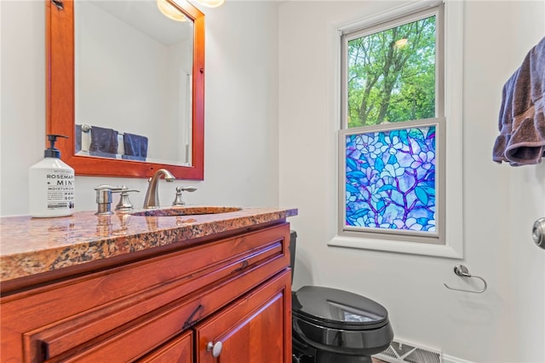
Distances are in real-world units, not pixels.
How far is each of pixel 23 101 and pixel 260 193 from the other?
1.18m

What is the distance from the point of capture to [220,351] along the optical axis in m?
0.58

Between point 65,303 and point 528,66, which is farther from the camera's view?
point 528,66

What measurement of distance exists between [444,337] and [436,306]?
16 centimetres

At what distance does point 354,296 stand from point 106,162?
1185 mm

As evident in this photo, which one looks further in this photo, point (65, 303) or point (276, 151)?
point (276, 151)

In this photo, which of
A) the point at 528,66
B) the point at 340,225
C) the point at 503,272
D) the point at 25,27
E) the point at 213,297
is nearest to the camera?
the point at 213,297

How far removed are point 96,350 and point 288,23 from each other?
6.71ft

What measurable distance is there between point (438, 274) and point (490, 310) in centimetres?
26

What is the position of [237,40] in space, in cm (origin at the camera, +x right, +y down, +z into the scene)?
(-20, -80, 150)

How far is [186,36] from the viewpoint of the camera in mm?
1181

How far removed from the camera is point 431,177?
1.47 metres

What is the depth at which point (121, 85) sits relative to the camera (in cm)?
94

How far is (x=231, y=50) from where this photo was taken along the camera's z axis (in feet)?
4.76

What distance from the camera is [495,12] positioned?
1292mm

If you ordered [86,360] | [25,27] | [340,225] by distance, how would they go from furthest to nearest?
1. [340,225]
2. [25,27]
3. [86,360]

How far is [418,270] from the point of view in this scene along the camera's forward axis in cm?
144

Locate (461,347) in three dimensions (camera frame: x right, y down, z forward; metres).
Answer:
(0.96, 0.85, 1.35)

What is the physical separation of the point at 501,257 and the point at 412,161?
619 mm

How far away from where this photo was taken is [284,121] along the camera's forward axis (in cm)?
188

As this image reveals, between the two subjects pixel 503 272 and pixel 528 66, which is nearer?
pixel 528 66

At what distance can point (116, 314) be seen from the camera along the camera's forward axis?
40cm

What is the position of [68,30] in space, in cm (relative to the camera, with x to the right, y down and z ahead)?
(-60, -45, 78)
